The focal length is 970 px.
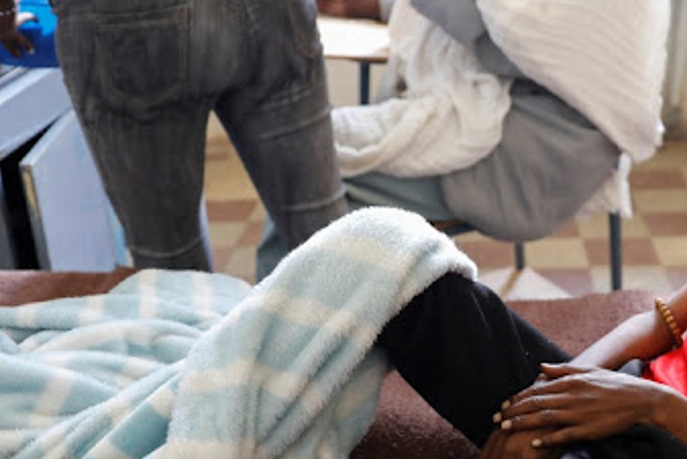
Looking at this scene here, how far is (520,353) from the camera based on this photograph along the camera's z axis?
103 centimetres

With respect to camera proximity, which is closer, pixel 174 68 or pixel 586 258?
pixel 174 68

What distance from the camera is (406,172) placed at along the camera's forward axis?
1686 millimetres

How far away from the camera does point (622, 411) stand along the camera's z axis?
91 centimetres

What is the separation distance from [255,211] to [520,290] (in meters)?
1.02

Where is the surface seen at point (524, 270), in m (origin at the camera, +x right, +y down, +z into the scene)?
(0.49, 0.11, 2.57)

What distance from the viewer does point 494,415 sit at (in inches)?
40.4

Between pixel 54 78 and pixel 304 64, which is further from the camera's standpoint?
pixel 54 78

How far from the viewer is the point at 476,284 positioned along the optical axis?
1049 millimetres

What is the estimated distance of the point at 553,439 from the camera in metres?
0.91

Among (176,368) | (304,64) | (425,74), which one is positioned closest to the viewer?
(176,368)

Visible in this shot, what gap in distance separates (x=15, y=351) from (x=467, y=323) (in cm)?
55

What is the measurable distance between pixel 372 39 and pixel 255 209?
1228mm

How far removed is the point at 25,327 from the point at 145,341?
17 centimetres

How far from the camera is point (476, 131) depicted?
1.66m

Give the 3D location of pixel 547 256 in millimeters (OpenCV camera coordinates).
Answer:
(568, 73, 2663)

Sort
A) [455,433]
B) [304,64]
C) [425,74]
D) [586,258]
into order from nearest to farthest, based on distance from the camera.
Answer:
[455,433] < [304,64] < [425,74] < [586,258]

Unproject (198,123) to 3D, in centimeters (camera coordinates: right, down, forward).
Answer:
(-20, -15, 143)

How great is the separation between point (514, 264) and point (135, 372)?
5.25 feet

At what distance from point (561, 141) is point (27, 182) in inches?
38.8

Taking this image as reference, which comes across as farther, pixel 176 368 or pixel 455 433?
pixel 455 433

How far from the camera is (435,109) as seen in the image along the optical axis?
170 cm

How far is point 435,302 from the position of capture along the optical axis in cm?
101
